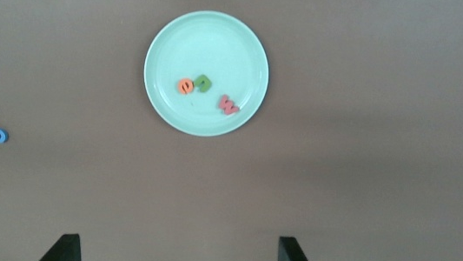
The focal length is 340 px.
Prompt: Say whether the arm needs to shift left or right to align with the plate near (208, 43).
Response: That's right.

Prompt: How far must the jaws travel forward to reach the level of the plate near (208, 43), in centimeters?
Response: 39.5 cm or so.

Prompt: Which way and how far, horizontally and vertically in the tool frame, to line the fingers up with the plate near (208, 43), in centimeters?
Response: It's 2.2 cm to the right and 13.9 cm up.

